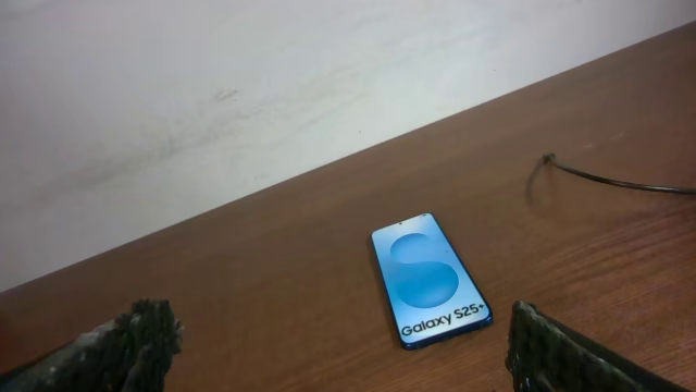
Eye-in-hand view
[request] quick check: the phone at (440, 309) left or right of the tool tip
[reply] right
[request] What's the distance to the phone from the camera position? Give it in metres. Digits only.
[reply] 0.290
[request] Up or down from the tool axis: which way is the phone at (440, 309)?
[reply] down
